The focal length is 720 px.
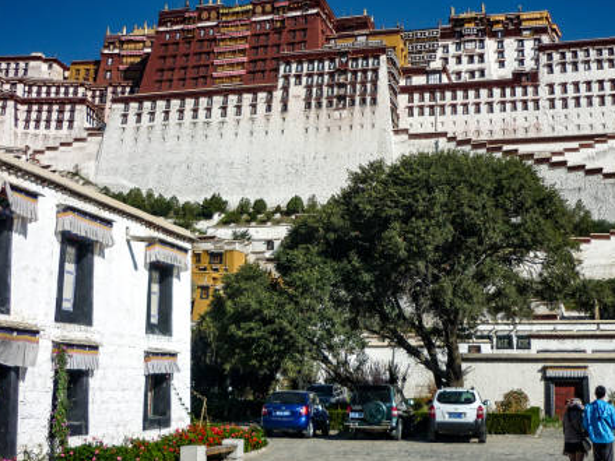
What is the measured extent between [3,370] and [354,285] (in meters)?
18.1

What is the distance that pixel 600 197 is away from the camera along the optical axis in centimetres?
6590

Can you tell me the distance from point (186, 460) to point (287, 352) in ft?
49.4

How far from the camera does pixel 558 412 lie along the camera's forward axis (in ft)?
89.7

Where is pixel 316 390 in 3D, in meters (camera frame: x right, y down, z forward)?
(0.40, 6.74, 30.80)

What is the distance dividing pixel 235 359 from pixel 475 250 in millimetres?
11347

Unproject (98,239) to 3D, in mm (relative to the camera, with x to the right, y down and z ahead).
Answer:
(-4632, 195, 16350)

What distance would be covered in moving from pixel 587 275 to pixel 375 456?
41.5 meters

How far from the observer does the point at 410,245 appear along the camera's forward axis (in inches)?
1100

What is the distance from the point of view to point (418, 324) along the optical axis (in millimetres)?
29372

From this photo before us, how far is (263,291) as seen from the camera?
105 feet

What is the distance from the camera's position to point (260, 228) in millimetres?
69977

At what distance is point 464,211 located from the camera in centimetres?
2806

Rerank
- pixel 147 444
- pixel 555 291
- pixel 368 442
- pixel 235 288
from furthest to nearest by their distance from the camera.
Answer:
pixel 235 288 > pixel 555 291 > pixel 368 442 > pixel 147 444

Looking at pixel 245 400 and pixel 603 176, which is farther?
pixel 603 176

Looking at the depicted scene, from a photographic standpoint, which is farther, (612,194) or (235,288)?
(612,194)

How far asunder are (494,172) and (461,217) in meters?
3.24

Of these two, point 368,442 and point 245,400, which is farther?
point 245,400

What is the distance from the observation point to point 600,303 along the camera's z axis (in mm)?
43653

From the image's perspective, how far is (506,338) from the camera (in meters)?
35.8

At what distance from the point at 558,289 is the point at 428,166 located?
7.37m

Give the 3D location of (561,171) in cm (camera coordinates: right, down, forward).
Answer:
(2459, -575, 6887)

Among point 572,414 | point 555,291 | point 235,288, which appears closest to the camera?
point 572,414
